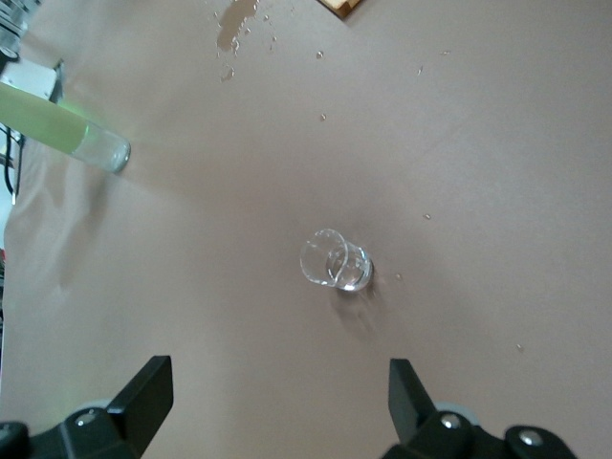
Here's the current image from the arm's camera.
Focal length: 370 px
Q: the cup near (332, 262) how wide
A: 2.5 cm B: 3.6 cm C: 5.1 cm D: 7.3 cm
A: C: 5.1 cm
